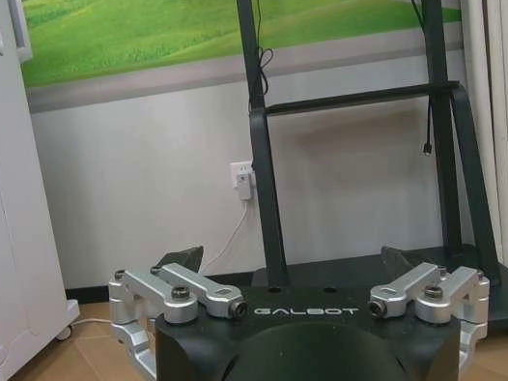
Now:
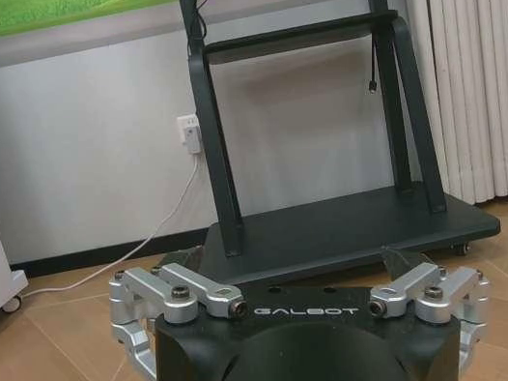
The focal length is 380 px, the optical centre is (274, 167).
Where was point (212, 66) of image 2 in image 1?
[269, 118]
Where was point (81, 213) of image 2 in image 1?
[132, 246]
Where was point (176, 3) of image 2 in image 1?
[240, 56]
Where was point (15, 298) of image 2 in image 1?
[68, 327]
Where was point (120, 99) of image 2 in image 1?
[179, 142]
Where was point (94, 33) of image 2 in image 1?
[161, 80]
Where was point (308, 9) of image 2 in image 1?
[366, 67]
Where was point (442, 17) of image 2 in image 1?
[504, 86]
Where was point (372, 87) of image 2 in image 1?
[427, 150]
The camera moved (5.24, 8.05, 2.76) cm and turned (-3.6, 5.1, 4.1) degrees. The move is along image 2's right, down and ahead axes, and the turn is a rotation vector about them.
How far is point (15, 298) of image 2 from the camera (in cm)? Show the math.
Same point in image 1: (68, 327)
Lens distortion: small
Without the rotation = (68, 327) rotated by (3.6, -5.1, -4.1) degrees = (40, 323)
Shift in x = 40 - 15 = 25 px
Pixels from centre = 40 - 274 = -234 px
Depth = (focal length × move right - pixels from centre × move ahead) / shift = (380 × 5.24 - (-234) × 2.76) / 25 = (1991.2 - (-645.84)) / 25 = 2637.04 / 25 = 105.5 cm
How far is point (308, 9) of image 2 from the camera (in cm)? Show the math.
Same point in image 1: (366, 67)
Lens distortion: small
Without the rotation = (366, 67) rotated by (3.6, -5.1, -4.1) degrees = (324, 38)
Shift in y = 38 - 9 = 29 px
Pixels from centre = 38 - 167 = -129 px
Depth = (focal length × move down - pixels from centre × move ahead) / shift = (380 × 8.05 - (-129) × 2.76) / 29 = (3059 - (-356.04)) / 29 = 3415.04 / 29 = 117.8 cm
